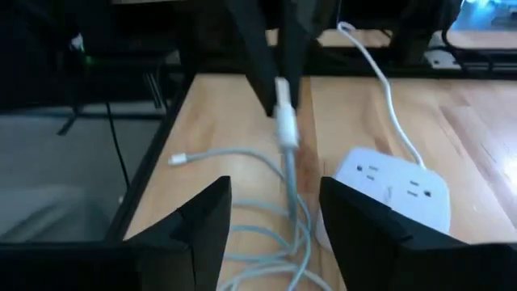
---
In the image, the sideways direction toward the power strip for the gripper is right.
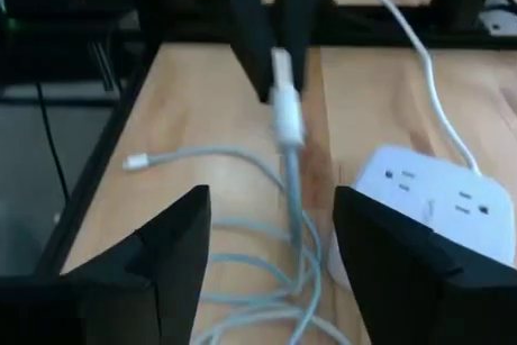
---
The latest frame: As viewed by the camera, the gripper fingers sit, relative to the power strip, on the left.
